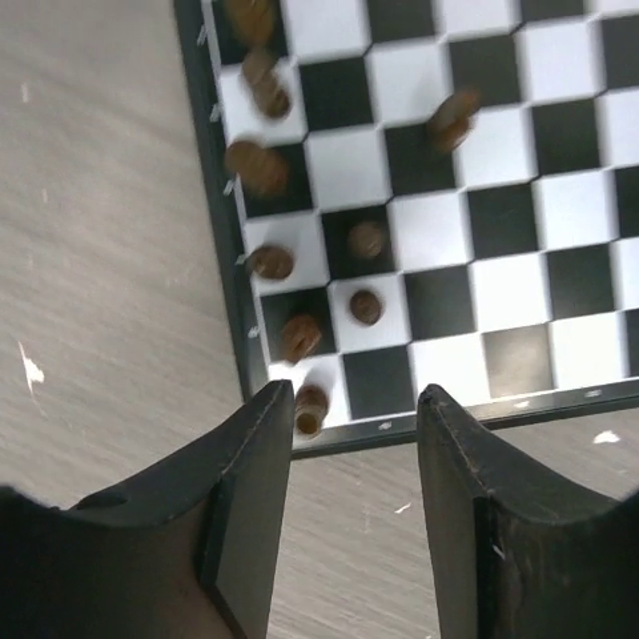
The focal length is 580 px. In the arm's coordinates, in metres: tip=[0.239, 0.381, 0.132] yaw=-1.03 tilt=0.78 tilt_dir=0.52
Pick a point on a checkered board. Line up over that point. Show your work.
Checkered board: pixel (547, 298)
Where the gripper would land: (350, 344)
Gap right in the image ≈ 0.089 m
Gap up in the image ≈ 0.019 m
Image right, in the arm's axes = (cos(yaw), sin(yaw)) = (cos(-1.03), sin(-1.03)) = (0.515, -0.857)
Image up, in the arm's axes = (-sin(yaw), cos(yaw)) = (0.857, 0.515)
Move = gap right · image right + gap up · image up = 0.089 · (0.515, -0.857) + 0.019 · (0.857, 0.515) = (0.062, -0.066) m
New position = tip + move = (0.239, 0.381) + (0.062, -0.066) = (0.301, 0.315) m
Distance to move = √(0.062² + (-0.066)²) = 0.091 m
Lined up already (within 0.02 m)? 0.091 ≥ 0.02, so no
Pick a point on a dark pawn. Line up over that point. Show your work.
Dark pawn: pixel (450, 123)
Where the gripper would land: (350, 344)
Gap right in the image ≈ 0.039 m
Gap up in the image ≈ 0.088 m
Image right, in the arm's axes = (cos(yaw), sin(yaw)) = (cos(-1.03), sin(-1.03)) = (0.515, -0.857)
Image up, in the arm's axes = (-sin(yaw), cos(yaw)) = (0.857, 0.515)
Move = gap right · image right + gap up · image up = 0.039 · (0.515, -0.857) + 0.088 · (0.857, 0.515) = (0.096, 0.012) m
New position = tip + move = (0.239, 0.381) + (0.096, 0.012) = (0.335, 0.393) m
Distance to move = √(0.096² + 0.012²) = 0.097 m
Lined up already (within 0.02 m)? 0.097 ≥ 0.02, so no
